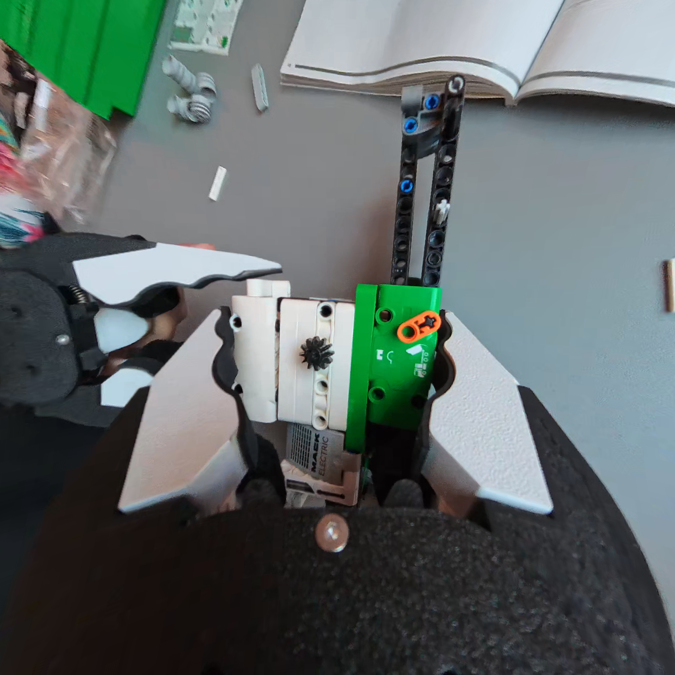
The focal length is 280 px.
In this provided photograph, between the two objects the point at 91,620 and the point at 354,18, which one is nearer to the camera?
the point at 91,620

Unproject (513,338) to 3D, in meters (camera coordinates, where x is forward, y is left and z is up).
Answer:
(0.159, -0.099, 0.000)

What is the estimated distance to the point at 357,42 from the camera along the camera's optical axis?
0.201m

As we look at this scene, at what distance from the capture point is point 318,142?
0.737ft

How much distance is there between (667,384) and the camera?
0.423 feet

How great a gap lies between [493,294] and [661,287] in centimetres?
6.8

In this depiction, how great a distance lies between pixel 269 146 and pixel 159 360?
0.672 ft

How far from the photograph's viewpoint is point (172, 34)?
1.057 ft

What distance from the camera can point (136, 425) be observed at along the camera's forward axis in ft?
0.241

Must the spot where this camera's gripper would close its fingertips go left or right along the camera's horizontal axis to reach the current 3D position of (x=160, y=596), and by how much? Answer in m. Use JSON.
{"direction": "left", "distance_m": 0.026}

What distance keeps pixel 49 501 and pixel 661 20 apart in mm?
517

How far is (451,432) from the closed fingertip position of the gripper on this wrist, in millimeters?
94

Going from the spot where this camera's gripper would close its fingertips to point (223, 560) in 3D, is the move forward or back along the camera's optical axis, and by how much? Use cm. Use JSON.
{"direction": "back", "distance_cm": 10.6}

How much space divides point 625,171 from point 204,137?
347 millimetres

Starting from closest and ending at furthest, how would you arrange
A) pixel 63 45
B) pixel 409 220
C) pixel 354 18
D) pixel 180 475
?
pixel 180 475
pixel 409 220
pixel 354 18
pixel 63 45

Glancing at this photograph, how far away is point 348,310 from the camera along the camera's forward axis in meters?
0.116

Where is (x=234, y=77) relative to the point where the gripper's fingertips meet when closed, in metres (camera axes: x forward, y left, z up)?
(0.120, 0.098, 0.235)

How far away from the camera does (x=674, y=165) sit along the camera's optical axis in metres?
0.127

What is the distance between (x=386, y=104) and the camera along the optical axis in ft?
0.643

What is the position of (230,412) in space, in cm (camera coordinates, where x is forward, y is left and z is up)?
(7.7, 2.9, -2.1)

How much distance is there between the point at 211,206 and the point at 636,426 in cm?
36.1

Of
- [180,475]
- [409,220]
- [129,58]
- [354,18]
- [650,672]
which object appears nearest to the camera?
[650,672]

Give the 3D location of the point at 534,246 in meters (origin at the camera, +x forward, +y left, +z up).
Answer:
(0.154, -0.107, 0.049)

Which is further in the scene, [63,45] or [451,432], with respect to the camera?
[63,45]

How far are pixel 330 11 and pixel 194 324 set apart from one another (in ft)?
0.957

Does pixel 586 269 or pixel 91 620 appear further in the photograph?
pixel 586 269

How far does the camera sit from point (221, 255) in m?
0.155
